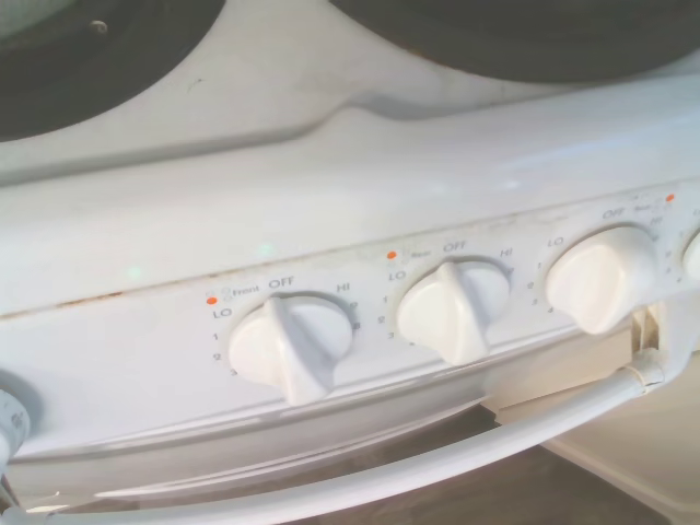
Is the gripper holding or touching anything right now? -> Nothing visible, no gripper in view
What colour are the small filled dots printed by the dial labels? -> Orange-red
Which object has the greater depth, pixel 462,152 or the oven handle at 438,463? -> The oven handle at 438,463.
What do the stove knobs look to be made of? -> They look like molded plastic.
